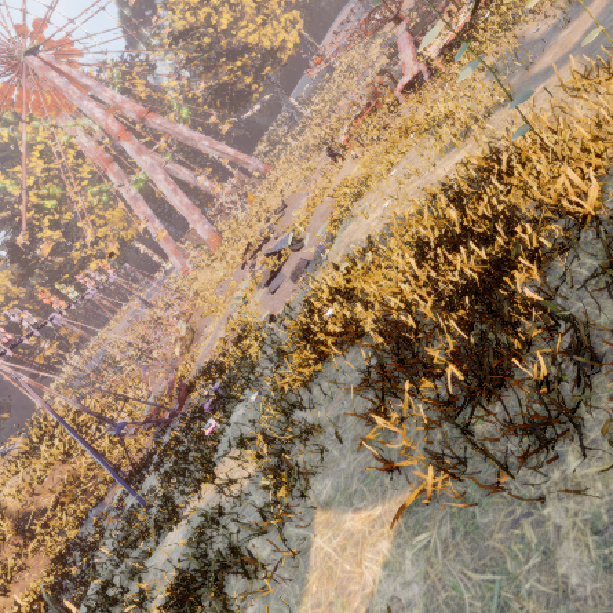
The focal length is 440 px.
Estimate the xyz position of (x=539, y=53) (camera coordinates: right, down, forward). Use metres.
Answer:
(5.24, -5.70, 9.03)

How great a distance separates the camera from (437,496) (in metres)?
3.74

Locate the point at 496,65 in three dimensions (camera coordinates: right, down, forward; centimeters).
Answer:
(504, -639, 1078)

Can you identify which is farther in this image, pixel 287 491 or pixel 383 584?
pixel 287 491

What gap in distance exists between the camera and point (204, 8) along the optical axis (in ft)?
147

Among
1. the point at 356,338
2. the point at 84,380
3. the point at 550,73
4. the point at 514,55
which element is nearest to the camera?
the point at 356,338

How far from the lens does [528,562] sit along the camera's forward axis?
2825mm

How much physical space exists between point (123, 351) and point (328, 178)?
46.8m

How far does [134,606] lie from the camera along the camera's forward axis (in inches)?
284

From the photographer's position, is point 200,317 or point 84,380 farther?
point 84,380

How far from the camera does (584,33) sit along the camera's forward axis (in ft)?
24.0

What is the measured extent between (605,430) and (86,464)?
25111 millimetres

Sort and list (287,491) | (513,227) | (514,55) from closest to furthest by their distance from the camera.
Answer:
(513,227) → (287,491) → (514,55)

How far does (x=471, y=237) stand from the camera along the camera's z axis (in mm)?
5356

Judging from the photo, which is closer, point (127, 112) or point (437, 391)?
point (437, 391)

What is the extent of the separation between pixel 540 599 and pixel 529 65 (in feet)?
33.5

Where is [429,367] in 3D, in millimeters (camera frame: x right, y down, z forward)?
(1291, 621, 4492)

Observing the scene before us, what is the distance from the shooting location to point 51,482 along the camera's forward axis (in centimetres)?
2313

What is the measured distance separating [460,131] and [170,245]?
5003cm

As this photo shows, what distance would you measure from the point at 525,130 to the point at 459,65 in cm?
1151

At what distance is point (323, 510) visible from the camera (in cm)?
492

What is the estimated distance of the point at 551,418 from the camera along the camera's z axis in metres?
3.02

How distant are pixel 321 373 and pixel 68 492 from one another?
66.5 feet
